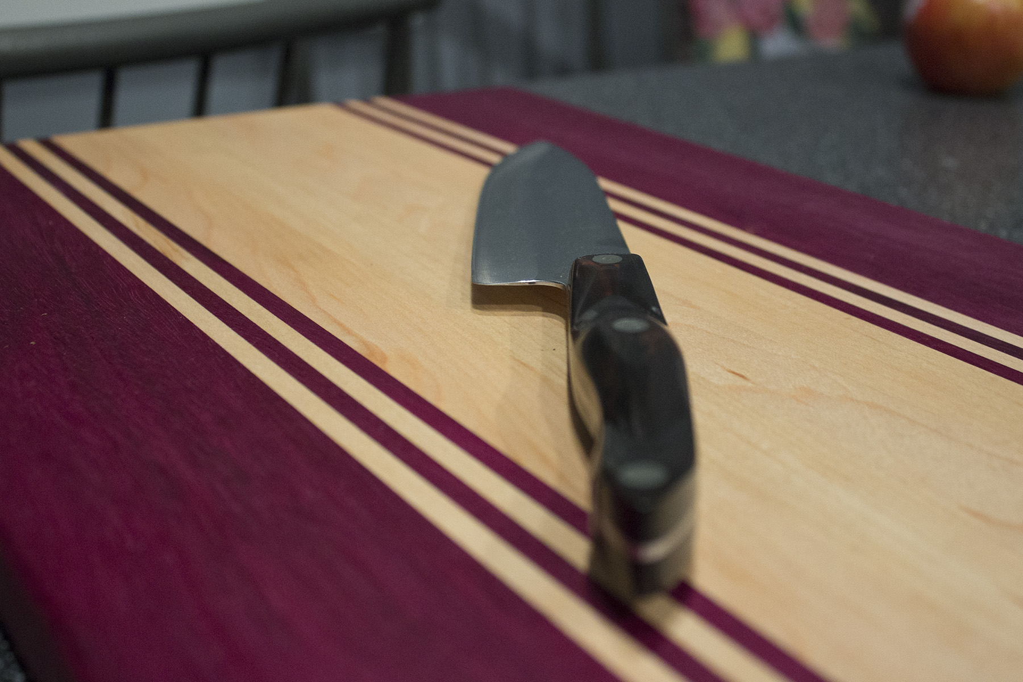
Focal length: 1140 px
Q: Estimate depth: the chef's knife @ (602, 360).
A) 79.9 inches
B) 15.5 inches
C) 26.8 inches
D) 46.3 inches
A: B) 15.5 inches
